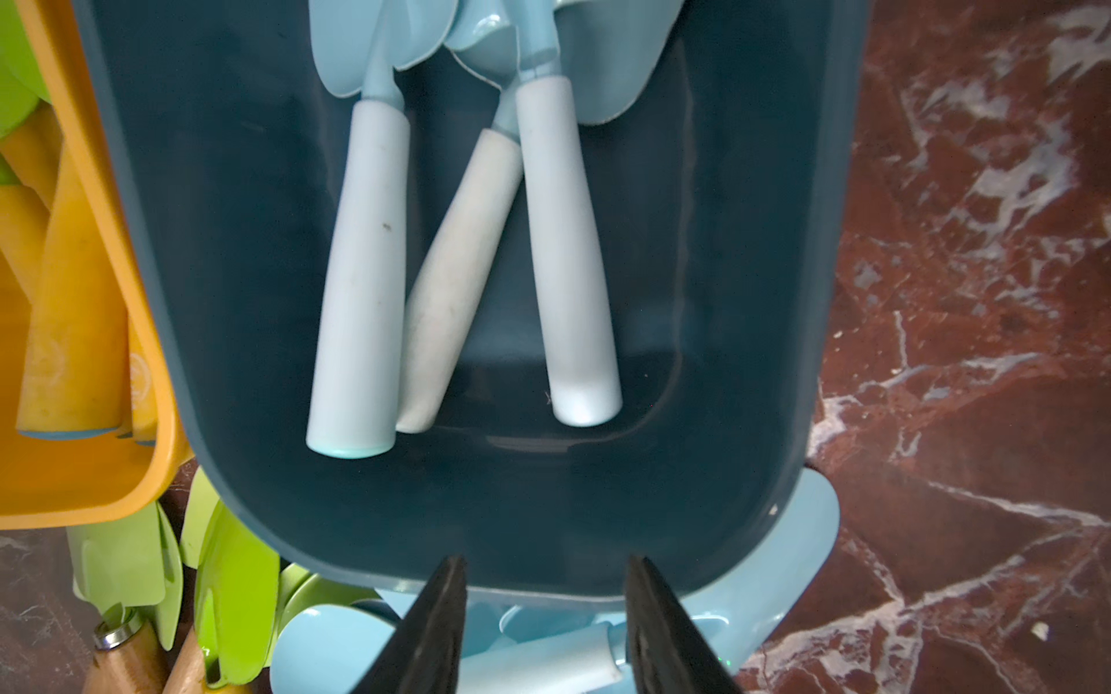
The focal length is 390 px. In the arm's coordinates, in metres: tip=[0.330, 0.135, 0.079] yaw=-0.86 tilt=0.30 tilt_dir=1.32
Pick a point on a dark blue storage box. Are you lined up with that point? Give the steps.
Dark blue storage box: at (752, 299)
Going straight down, the gripper lands at: (576, 446)
Gap right in the picture ~ 0.048 m
Gap up in the picture ~ 0.059 m
Picture right, in the arm's axes = (cos(yaw), sin(yaw)) = (cos(-0.86), sin(-0.86)) = (0.652, -0.758)
Picture up, in the arm's axes = (-sin(yaw), cos(yaw)) = (0.758, 0.652)
Move = gap right * picture right + gap up * picture up = 0.048 * (0.652, -0.758) + 0.059 * (0.758, 0.652) = (0.076, 0.002) m
Goal = tip + move = (0.330, 0.135) + (0.076, 0.002) = (0.406, 0.137) m
Length of the move = sqrt(0.076**2 + 0.002**2) = 0.076 m
Lined up (within 0.02 m)? 0.076 >= 0.02, so no
